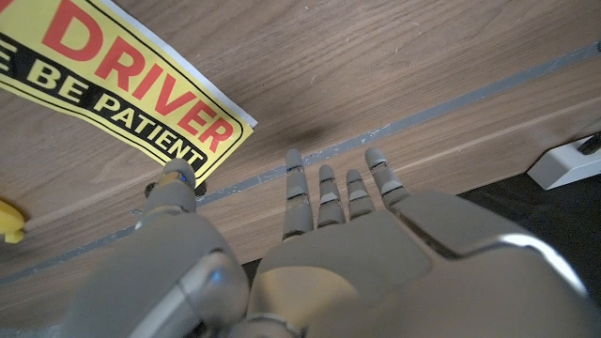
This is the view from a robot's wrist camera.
Please determine how far apart the surface at (x=62, y=272) and the surface at (x=205, y=14) are. Measure in cm.

~50.7 centimetres

In terms of depth, which comes first from the camera: the surface at (x=464, y=124) or the surface at (x=216, y=103)?

the surface at (x=216, y=103)

Estimate the true distance between the surface at (x=74, y=49) and the surface at (x=294, y=84). Measure in cm.

~16.6 centimetres

Which has more distance from the camera: the surface at (x=70, y=257) or the surface at (x=205, y=14)?

the surface at (x=70, y=257)

please estimate depth for the surface at (x=62, y=272)
Measure in cm.

~38.3 centimetres

